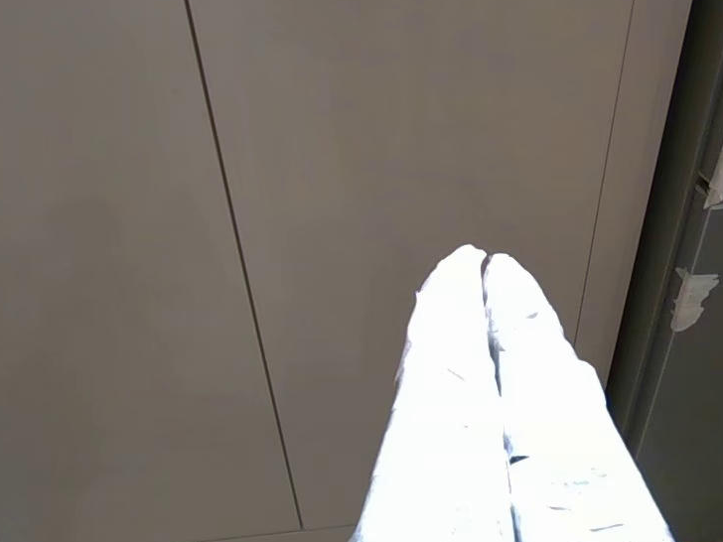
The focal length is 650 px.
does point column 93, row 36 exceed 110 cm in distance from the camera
no

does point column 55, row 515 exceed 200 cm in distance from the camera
no

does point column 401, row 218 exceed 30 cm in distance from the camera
yes

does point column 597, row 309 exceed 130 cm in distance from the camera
no

